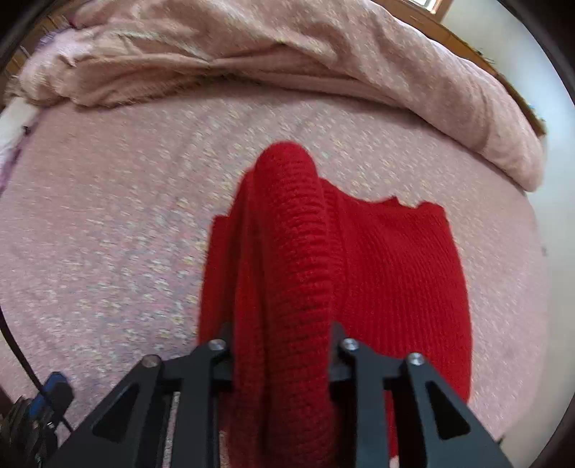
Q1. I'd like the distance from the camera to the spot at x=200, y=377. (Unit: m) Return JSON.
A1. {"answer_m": 0.063}

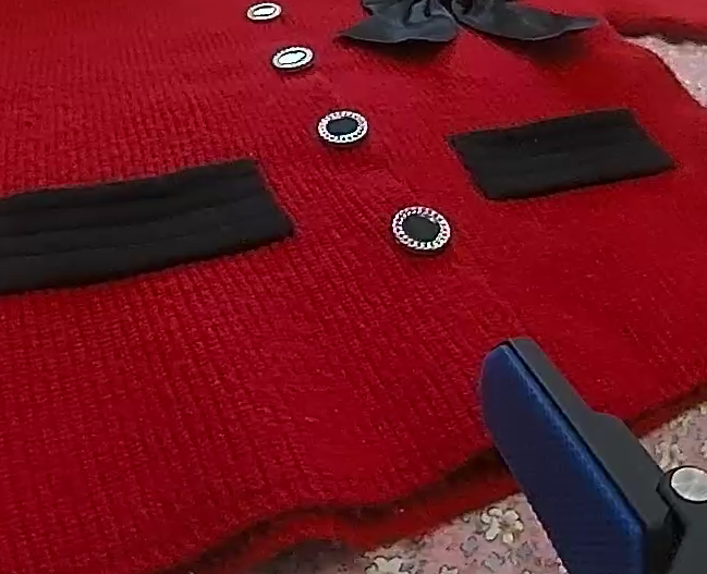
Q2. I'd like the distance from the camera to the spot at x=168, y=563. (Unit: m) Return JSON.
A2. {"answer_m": 0.154}

